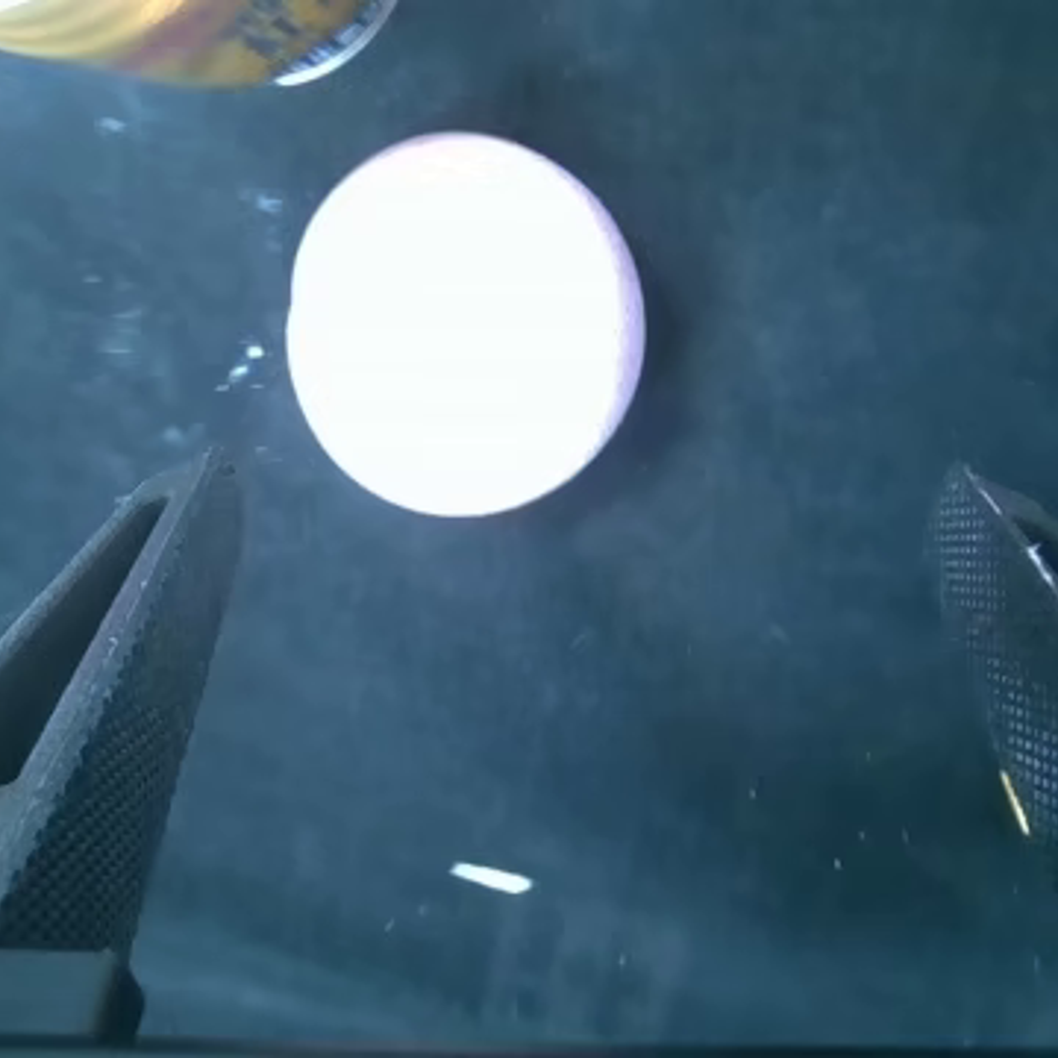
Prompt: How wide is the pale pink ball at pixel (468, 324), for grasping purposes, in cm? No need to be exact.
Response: Approximately 6 cm.

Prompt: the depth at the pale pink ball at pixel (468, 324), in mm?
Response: The depth is 162 mm.

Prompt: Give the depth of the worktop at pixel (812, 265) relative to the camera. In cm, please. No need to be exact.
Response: Depth: 19 cm.

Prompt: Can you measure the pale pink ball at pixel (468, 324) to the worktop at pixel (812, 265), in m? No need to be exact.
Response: About 0.07 m.

